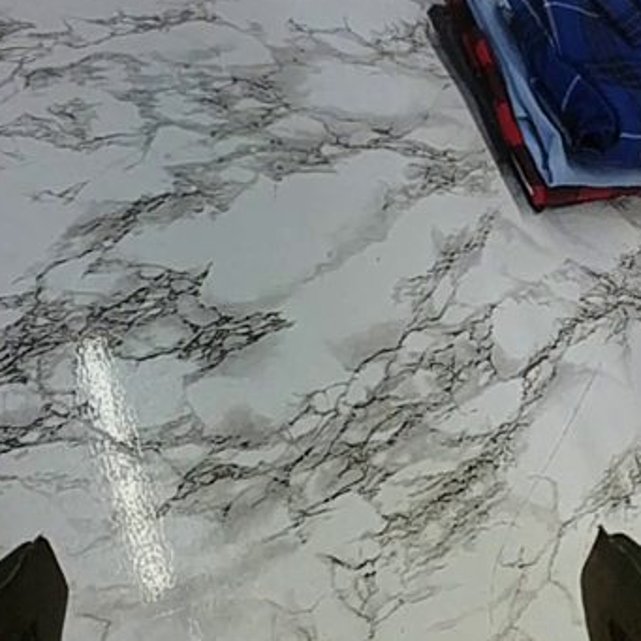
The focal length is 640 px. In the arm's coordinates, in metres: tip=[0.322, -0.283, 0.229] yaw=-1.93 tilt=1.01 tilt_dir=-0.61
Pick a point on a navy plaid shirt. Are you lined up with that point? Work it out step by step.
Navy plaid shirt: at (638, 96)
Going straight down, the gripper lands at: (159, 583)
Gap right in the image ≈ 0.298 m
Gap up in the image ≈ 0.316 m
Image right, in the arm's axes = (cos(yaw), sin(yaw)) = (cos(-1.93), sin(-1.93)) = (-0.352, -0.936)
Image up, in the arm's axes = (-sin(yaw), cos(yaw)) = (0.936, -0.352)
Move = gap right × image right + gap up × image up = 0.298 × (-0.352, -0.936) + 0.316 × (0.936, -0.352) = (0.191, -0.390) m
New position = tip + move = (0.322, -0.283) + (0.191, -0.390) = (0.513, -0.673) m
Length of the move = √(0.191² + (-0.390)²) = 0.434 m
Lined up (within 0.02 m)? 0.434 ≥ 0.02, so no
